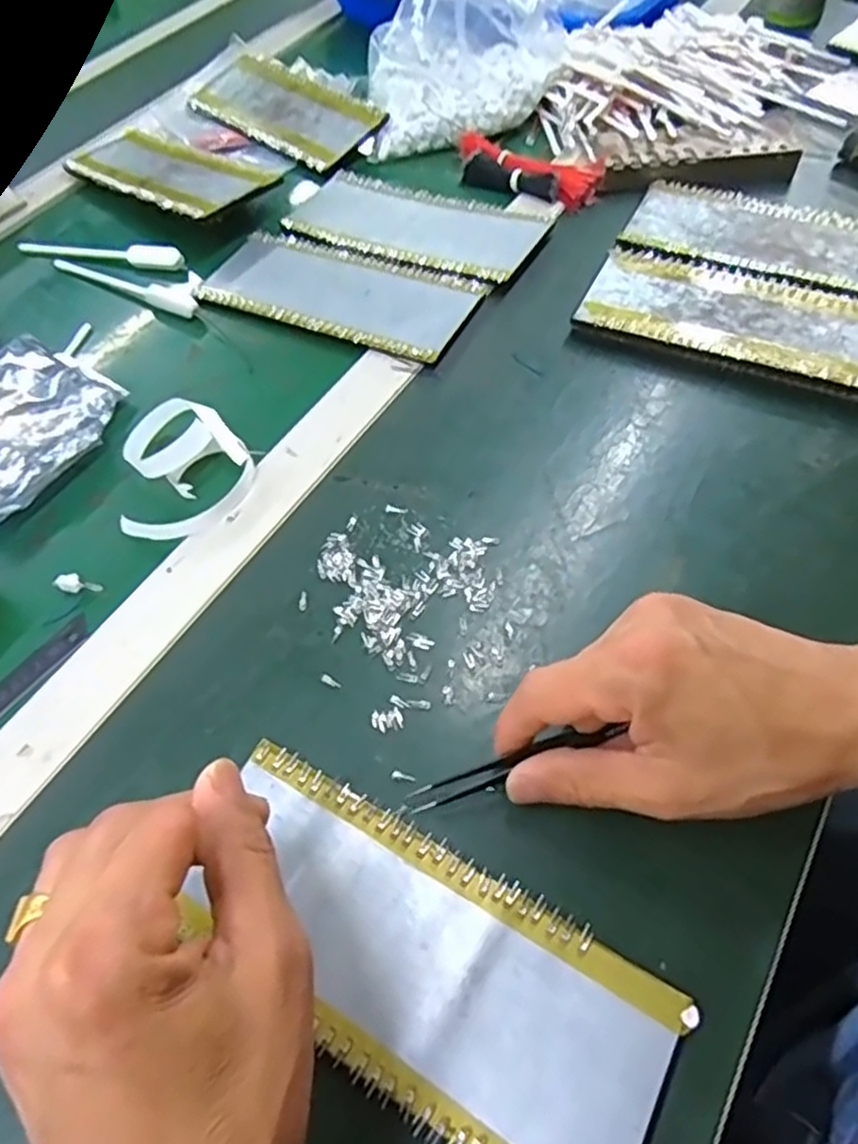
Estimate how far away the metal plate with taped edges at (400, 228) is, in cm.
55.1
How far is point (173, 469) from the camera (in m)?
0.408
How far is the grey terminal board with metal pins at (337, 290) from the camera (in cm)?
51.3
